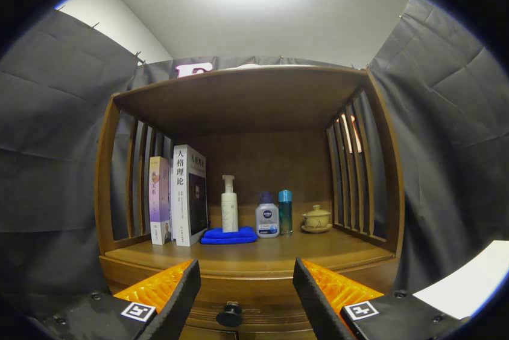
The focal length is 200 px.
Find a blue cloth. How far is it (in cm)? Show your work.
Location: (214, 237)
Endpoints: (202, 237), (255, 234)
Apparent span = √((255 - 202)² + (237 - 234)²) = 53 px
Physical span ≈ 12.8 cm
Distance = focal length × physical span / apparent span = 200 × 12.8 / 53 = 48.3 cm
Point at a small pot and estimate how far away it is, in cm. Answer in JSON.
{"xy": [316, 217], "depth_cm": 50.3}
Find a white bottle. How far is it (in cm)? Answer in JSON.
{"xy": [228, 196], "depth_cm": 51.9}
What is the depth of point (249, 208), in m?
0.614
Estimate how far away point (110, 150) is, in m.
0.332
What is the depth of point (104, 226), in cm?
30.5
